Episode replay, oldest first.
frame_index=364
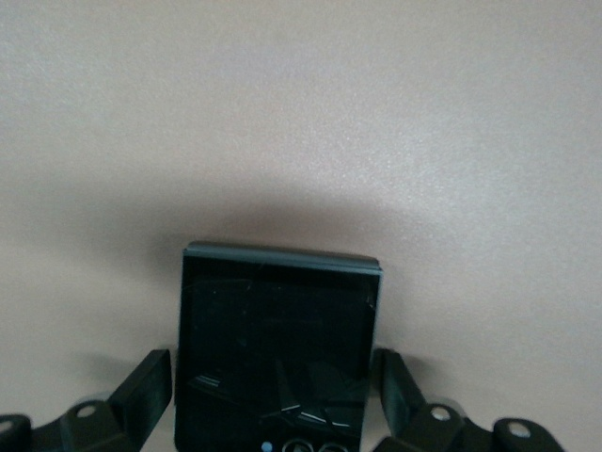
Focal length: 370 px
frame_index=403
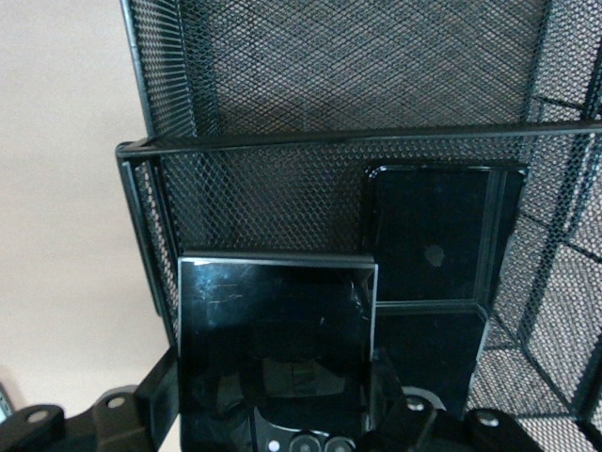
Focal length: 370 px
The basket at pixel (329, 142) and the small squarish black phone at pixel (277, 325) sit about 7.2 cm from each other.
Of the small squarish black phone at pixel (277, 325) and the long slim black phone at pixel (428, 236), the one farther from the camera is the long slim black phone.
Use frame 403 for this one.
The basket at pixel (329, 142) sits 13.7 cm from the camera.
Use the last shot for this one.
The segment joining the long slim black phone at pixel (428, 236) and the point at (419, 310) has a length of 4.2 cm.
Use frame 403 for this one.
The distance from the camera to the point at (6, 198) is 28.7 cm.
